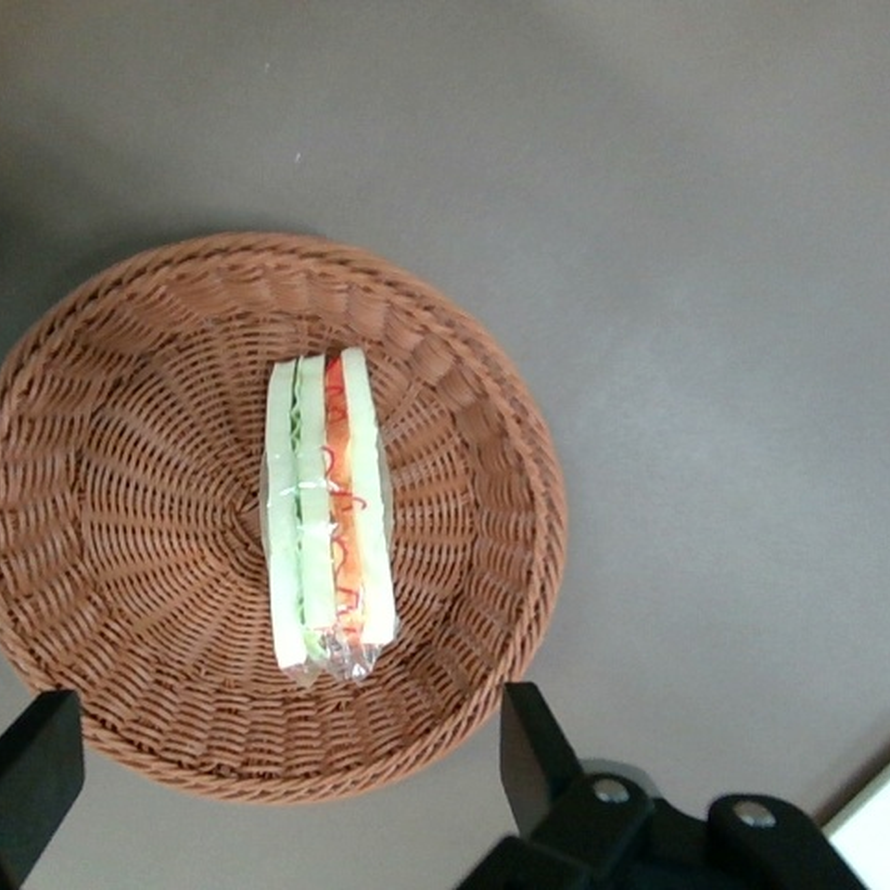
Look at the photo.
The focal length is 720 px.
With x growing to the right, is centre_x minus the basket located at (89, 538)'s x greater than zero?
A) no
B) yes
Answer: B
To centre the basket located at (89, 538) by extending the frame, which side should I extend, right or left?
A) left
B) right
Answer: A
